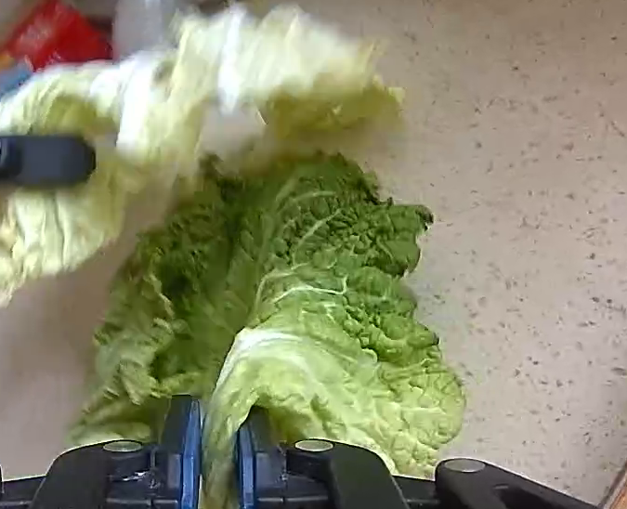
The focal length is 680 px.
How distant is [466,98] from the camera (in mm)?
253

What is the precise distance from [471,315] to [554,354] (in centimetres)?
3.0

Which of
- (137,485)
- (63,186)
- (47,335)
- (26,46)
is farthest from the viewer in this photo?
(26,46)

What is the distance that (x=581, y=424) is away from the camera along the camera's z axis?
0.575 feet

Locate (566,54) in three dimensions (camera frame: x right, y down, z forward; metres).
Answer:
(0.096, -0.073, 0.240)

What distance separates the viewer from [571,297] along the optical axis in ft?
0.641

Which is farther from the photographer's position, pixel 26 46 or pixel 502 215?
pixel 26 46

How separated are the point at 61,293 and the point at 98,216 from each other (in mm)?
108

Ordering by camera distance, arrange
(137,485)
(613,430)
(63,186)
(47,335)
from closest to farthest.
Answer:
(137,485) < (613,430) < (63,186) < (47,335)

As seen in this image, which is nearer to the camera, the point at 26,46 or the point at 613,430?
the point at 613,430

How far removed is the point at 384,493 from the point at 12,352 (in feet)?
0.879

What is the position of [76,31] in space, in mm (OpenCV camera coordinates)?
(-136, -132, 375)

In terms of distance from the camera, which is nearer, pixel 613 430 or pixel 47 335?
pixel 613 430

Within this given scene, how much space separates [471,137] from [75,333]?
7.24 inches

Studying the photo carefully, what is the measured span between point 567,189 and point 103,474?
17.5 centimetres

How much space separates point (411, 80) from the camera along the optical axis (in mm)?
271

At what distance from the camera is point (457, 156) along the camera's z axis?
0.241 m

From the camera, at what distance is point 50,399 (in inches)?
10.86

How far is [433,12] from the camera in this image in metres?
0.286

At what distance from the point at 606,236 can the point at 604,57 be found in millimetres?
75

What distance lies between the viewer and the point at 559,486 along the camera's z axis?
0.556 feet

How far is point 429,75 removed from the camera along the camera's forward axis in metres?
0.267

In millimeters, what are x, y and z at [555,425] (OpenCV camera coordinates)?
(67, 46, 179)
